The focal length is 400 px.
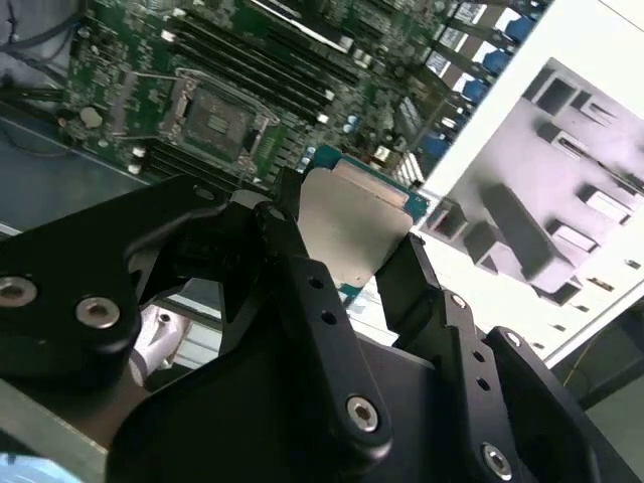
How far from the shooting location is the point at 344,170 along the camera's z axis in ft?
0.44

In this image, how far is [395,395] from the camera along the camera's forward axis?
78mm

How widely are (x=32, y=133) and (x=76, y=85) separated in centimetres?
7.2

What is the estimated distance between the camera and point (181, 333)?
554 millimetres

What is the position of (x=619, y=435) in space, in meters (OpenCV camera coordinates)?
(1.272, 0.833, 1.678)

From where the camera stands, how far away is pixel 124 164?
1.364 feet

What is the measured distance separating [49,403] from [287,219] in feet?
0.22

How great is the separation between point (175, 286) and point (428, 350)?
0.07 meters

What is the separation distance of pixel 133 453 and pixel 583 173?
47.4 cm

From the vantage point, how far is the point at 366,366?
7.0 cm

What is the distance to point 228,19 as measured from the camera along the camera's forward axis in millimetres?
338

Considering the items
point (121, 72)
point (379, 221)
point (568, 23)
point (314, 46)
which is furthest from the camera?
point (121, 72)

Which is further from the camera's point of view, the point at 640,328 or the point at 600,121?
the point at 640,328

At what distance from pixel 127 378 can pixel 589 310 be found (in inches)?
23.36

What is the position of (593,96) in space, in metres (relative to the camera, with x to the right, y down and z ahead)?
(0.241, -0.127, 0.348)

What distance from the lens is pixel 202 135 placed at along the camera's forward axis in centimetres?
39.1

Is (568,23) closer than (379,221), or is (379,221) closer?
(379,221)

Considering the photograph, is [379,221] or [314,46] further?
[314,46]

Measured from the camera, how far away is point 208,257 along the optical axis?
10.4cm

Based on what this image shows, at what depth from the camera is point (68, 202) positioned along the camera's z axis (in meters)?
0.34

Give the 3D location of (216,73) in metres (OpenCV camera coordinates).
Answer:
(-0.095, -0.151, 0.362)

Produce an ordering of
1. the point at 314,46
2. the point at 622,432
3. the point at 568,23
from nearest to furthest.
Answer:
the point at 568,23 < the point at 314,46 < the point at 622,432

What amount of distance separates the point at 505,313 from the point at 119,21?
53.9 cm
